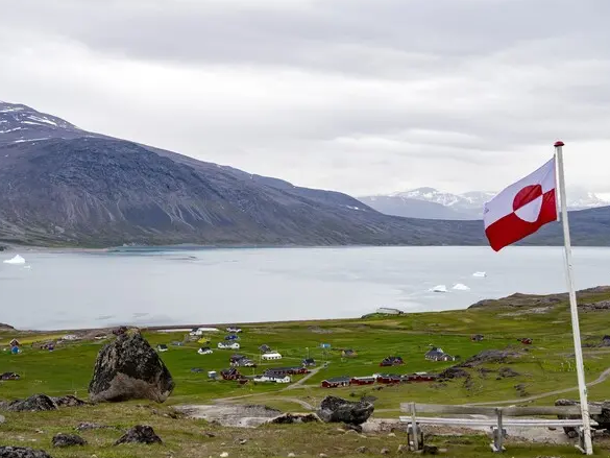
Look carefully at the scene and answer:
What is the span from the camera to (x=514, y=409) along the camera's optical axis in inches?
908

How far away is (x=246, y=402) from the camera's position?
189 feet

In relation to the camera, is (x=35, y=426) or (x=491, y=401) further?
(x=491, y=401)

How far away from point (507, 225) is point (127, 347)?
23948 mm

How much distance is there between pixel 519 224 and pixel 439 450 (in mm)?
8631

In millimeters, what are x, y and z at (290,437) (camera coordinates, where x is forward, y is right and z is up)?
(26230, -583, -8411)

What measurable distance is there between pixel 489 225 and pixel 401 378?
57.3 meters

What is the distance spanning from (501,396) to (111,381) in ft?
103

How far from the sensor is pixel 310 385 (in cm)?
7968

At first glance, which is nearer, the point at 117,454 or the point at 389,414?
the point at 117,454

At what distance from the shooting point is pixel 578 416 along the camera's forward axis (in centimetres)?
2710

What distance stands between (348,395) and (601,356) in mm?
31035

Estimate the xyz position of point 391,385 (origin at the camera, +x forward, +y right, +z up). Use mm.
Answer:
(64884, 8677, -15672)

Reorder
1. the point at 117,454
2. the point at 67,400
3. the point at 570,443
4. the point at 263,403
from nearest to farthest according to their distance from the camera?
the point at 117,454
the point at 570,443
the point at 67,400
the point at 263,403

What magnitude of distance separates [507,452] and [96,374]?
24594mm

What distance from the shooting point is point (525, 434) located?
28.8 meters

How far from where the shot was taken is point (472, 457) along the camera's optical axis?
22111 mm

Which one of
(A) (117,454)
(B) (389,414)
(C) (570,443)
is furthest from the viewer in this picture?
(B) (389,414)

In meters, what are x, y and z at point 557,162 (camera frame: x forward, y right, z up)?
(21.25, 8.32, 2.20)

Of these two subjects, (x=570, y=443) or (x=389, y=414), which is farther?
(x=389, y=414)

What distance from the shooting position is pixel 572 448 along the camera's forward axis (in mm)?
23114

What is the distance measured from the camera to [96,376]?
38049 millimetres

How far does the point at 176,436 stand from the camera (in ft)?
85.5
